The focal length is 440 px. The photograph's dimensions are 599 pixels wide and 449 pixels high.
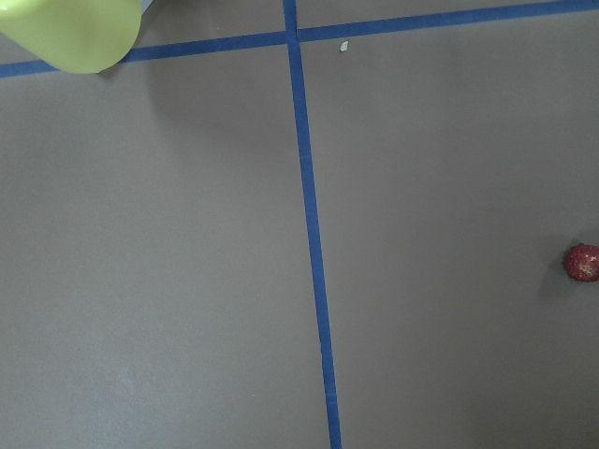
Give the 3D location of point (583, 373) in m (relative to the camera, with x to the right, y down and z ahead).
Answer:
(0.247, 0.128, 0.377)

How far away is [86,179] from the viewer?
1.167 ft

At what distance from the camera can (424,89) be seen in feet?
1.13

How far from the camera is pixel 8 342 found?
0.38 meters

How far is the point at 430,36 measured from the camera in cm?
33.8

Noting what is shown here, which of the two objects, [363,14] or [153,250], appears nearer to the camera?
[363,14]

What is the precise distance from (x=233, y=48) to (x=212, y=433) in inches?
12.95

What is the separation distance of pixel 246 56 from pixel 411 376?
30.1cm

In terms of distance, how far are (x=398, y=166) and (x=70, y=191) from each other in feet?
0.88

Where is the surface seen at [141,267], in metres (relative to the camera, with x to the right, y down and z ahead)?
(-0.133, 0.034, 0.367)

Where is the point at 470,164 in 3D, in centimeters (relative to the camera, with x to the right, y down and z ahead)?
(13.8, -5.1, 35.2)

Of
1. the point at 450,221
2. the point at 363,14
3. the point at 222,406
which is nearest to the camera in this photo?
the point at 363,14

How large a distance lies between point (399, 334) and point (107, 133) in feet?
0.96

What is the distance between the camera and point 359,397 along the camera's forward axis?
382mm

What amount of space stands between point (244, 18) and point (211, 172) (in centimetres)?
12.2

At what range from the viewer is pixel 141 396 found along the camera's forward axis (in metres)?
0.38

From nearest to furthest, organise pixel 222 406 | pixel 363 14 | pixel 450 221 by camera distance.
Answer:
pixel 363 14, pixel 450 221, pixel 222 406

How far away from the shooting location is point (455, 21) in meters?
0.34

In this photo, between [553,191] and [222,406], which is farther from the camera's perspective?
[222,406]

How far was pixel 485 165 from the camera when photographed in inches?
13.86

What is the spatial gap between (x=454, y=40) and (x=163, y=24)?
0.23 m

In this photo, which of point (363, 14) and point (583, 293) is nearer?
point (363, 14)

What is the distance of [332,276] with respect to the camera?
0.37m
